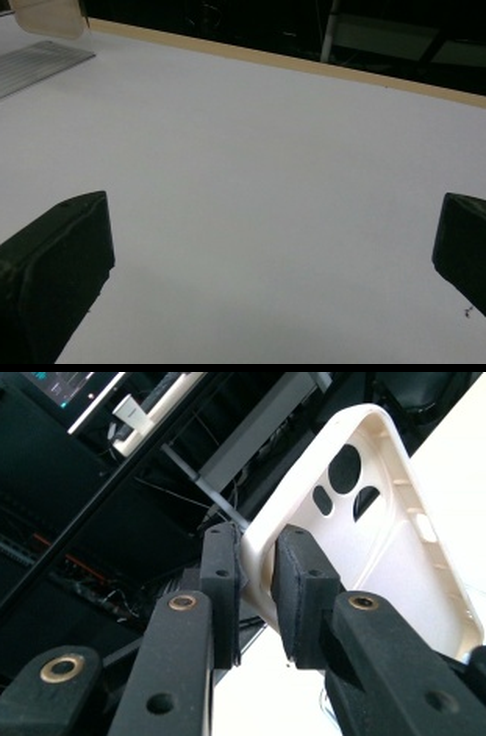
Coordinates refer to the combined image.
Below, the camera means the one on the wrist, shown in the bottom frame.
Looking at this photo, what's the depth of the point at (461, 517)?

27.6 cm

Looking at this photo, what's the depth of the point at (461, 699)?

5.1 cm

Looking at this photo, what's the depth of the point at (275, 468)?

186.2 cm

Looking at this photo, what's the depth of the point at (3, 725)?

4.8 cm

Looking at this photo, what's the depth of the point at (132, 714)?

4.8 cm

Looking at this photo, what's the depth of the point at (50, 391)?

117.4 cm

